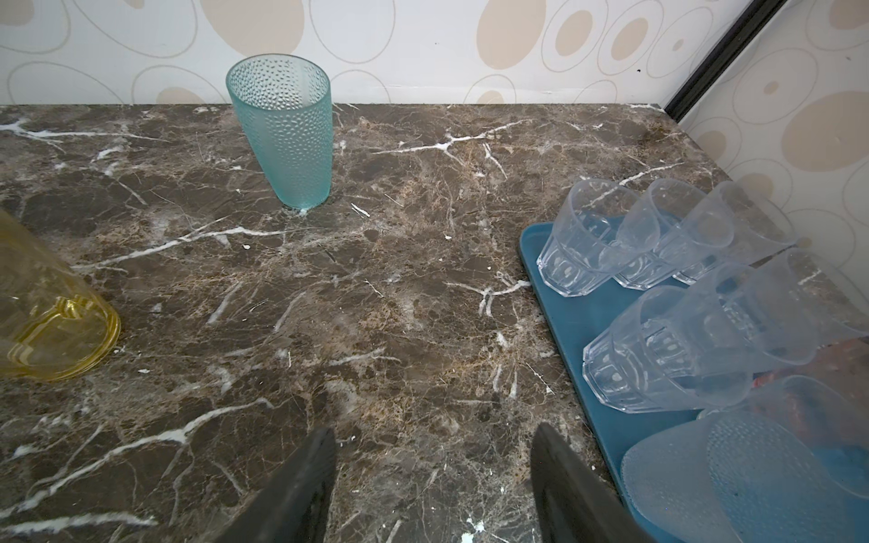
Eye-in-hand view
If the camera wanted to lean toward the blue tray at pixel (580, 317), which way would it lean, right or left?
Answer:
Right
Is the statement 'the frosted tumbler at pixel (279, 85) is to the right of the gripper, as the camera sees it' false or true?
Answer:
False
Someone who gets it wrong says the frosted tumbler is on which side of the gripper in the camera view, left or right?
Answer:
Right
